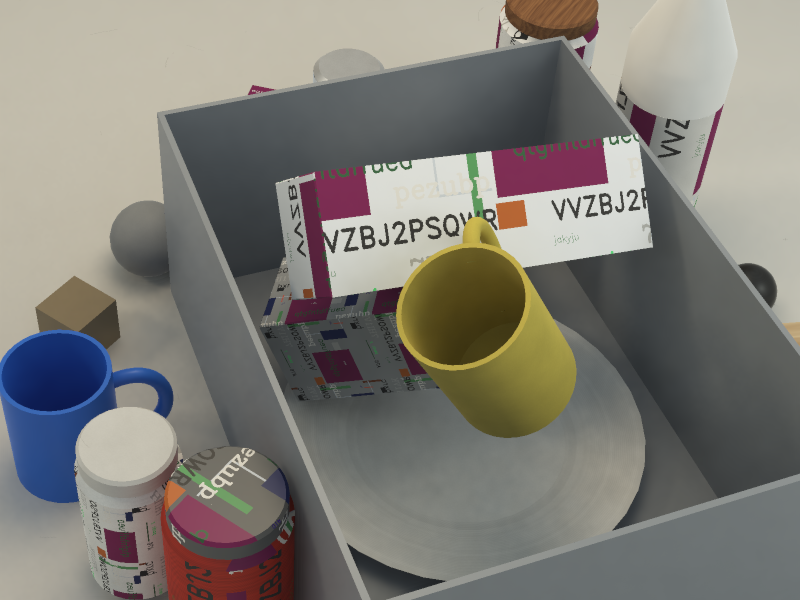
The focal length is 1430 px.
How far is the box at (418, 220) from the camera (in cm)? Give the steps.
Physical size ≈ 23.4 cm
Edge pixels: (284, 240), (644, 188)
Size in pixels = √((644 − 284)² + (240 − 188)²) = 364 px
Depth = focal length × physical size / size in pixels = 1430 × 23.4 / 364 = 91.9 cm
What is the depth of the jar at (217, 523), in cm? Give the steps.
Physical size ≈ 7.3 cm
Edge pixels: (161, 523), (294, 523)
Size in pixels = 294 − 161 = 133 px
Depth = focal length × physical size / size in pixels = 1430 × 7.3 / 133 = 78.5 cm
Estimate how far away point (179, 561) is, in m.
0.775
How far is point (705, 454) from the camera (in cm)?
96.3
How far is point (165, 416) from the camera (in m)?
0.939
